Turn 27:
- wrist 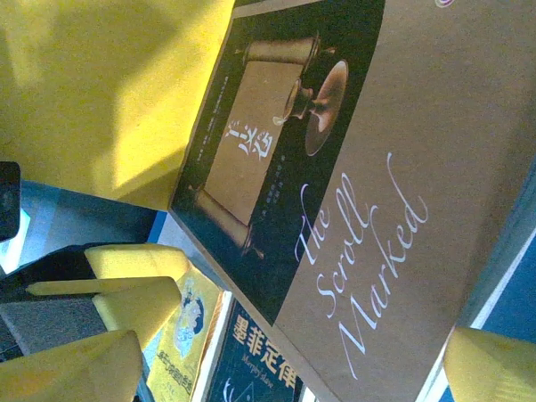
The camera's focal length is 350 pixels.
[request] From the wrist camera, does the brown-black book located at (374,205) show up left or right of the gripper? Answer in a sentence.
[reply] To bring the tool in line with the brown-black book located at (374,205), nudge it right.
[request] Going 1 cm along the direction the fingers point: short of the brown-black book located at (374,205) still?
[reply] Yep
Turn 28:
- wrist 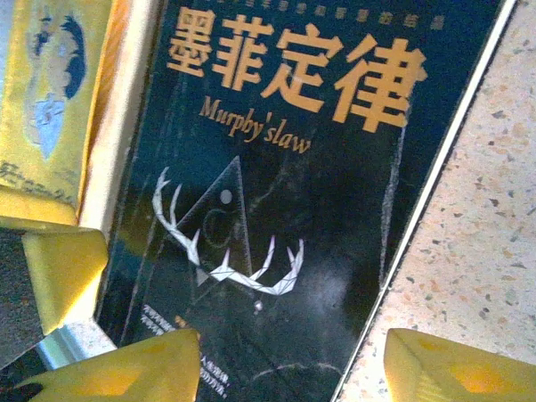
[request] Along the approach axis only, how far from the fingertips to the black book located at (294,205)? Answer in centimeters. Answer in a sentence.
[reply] Counting only the direction the gripper points, the black book located at (294,205) is ahead of the jaw tips by 4.6 cm.
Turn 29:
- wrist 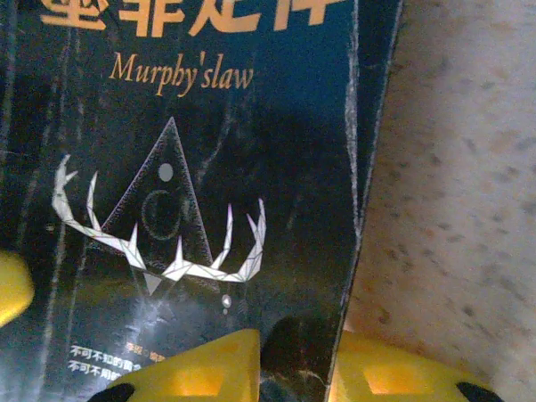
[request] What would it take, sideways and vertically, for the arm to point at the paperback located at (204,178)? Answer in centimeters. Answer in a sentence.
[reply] To face the paperback located at (204,178) head-on, the hand should translate 2.4 cm left and 3.9 cm up.
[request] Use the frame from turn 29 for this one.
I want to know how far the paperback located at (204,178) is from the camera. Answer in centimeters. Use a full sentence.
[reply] The distance between the camera and the paperback located at (204,178) comes out to 9.5 cm.
